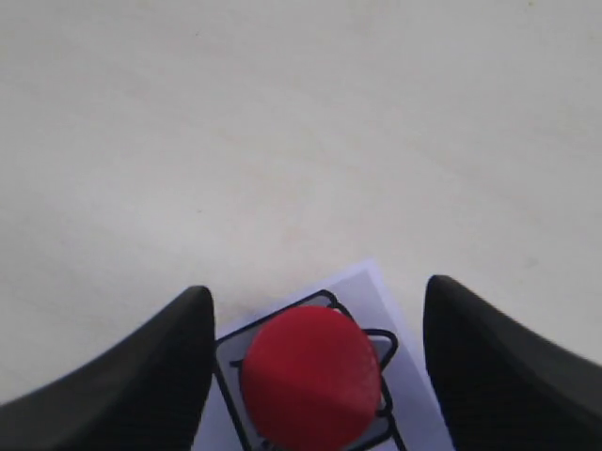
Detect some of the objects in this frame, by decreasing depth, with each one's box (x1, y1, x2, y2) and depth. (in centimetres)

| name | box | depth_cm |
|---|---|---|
| white card with black outline | [192, 261, 453, 451] | 16.0 |
| red ball | [241, 306, 381, 451] | 11.1 |

